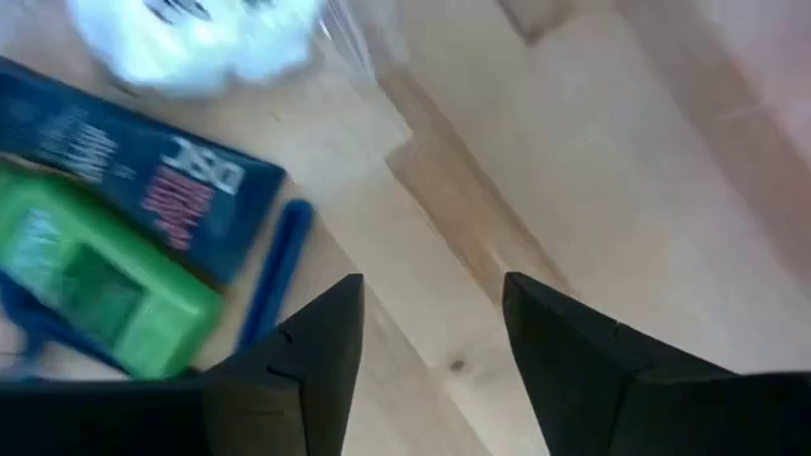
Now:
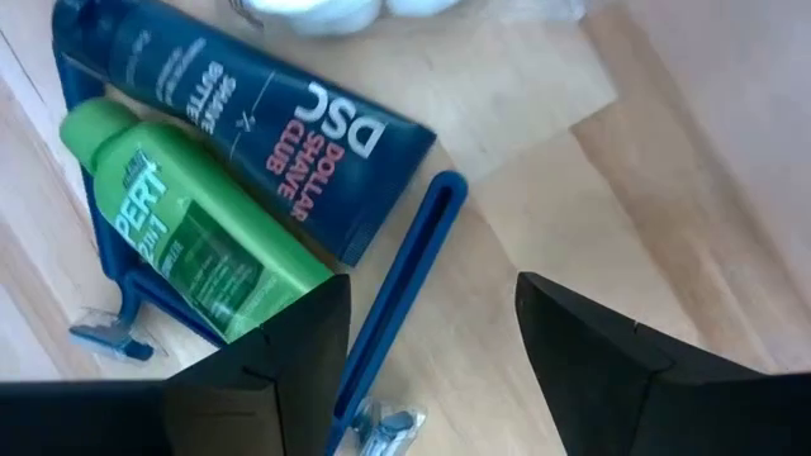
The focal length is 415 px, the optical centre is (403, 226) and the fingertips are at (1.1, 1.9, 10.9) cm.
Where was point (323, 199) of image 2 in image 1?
[198, 230]
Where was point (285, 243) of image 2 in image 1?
[170, 270]
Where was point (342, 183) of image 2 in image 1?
[214, 216]
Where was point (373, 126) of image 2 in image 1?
[234, 168]
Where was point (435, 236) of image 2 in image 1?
[290, 250]
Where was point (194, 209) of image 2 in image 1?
[85, 249]
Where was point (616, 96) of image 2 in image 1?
[411, 135]
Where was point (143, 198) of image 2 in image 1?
[35, 241]
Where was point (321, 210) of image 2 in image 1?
[197, 239]
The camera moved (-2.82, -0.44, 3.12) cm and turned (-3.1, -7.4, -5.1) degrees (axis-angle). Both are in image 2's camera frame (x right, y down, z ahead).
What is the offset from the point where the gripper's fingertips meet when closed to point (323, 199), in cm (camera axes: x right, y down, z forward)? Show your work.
Match in image 1: (198, 230)
Lens distortion: small
Corrected for the turn = (198, 230) rotated by (3.1, 7.4, 5.1) degrees = (262, 193)
Shift in x = 262 − 323 = -61 px
Pixels from centre = 262 − 403 = -141 px
Depth = (focal length × move right − pixels from centre × move ahead) / shift = (415 × (-2.82) − (-141) × 3.12) / (-61) = (-1170.3 − (-439.92)) / (-61) = -730.38 / (-61) = 12.0 cm
Right of the camera = (x − centre x) × depth / focal length = (323 − 403) × 12.0 / 415 = -2.3 cm
Down from the camera = (y − centre y) × depth / focal length = (199 − 226) × 12.0 / 415 = -0.8 cm
Offset = (right, down, depth) − fingertips = (-2.3, -0.8, 12.0) − (1.1, 1.9, 10.9) = (-3.4, -2.7, 1.1) cm
Between the fingers? no
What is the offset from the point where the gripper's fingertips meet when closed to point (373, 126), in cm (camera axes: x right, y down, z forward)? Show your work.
Match in image 1: (234, 168)
Lens distortion: small
Corrected for the turn = (234, 168) rotated by (3.1, 7.4, 5.1) degrees = (299, 136)
Shift in x = 299 − 373 = -74 px
Pixels from centre = 299 − 403 = -104 px
Depth = (focal length × move right − pixels from centre × move ahead) / shift = (415 × (-2.82) − (-104) × 3.12) / (-74) = (-1170.3 − (-324.48)) / (-74) = -845.82 / (-74) = 11.4 cm
Right of the camera = (x − centre x) × depth / focal length = (373 − 403) × 11.4 / 415 = -0.8 cm
Down from the camera = (y − centre y) × depth / focal length = (126 − 226) × 11.4 / 415 = -2.7 cm
Offset = (right, down, depth) − fingertips = (-0.8, -2.7, 11.4) − (1.1, 1.9, 10.9) = (-1.9, -4.6, 0.5) cm
Between the fingers? no
